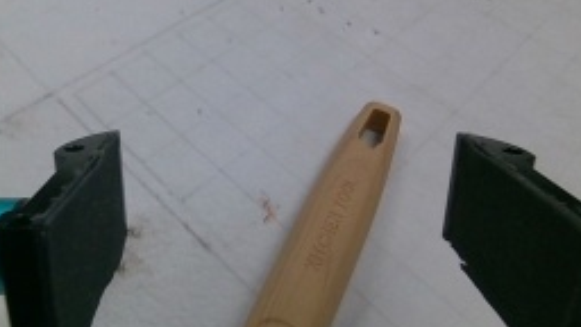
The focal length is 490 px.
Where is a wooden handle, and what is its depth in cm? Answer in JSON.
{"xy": [302, 291], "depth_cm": 14.3}
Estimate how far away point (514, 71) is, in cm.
23.9
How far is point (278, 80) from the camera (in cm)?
22.4
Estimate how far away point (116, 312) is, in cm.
15.6
